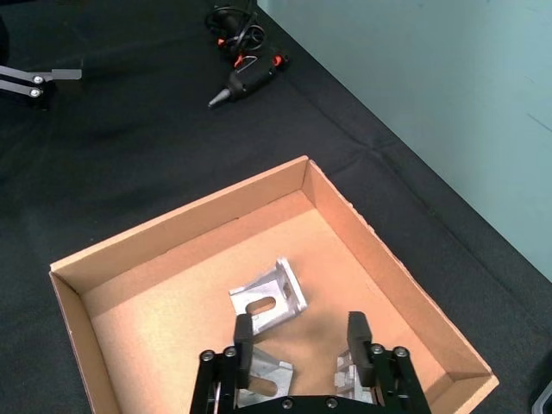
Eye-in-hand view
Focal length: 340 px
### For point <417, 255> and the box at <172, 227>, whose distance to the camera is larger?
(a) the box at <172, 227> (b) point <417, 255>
b

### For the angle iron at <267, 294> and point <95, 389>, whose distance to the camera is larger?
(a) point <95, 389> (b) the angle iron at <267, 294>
b

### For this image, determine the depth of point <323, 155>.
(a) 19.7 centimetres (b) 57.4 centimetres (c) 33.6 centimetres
c

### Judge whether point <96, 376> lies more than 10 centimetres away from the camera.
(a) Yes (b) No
a

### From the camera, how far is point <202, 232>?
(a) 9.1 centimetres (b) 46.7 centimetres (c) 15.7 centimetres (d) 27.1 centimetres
d

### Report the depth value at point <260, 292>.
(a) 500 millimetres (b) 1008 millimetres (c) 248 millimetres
c

